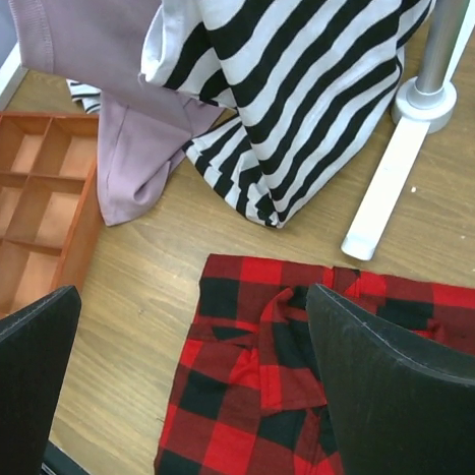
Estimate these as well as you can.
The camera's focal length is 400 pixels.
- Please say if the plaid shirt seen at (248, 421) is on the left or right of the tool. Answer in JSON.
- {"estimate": "right"}
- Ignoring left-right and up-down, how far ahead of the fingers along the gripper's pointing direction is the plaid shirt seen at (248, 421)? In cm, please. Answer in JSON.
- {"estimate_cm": 2.4}
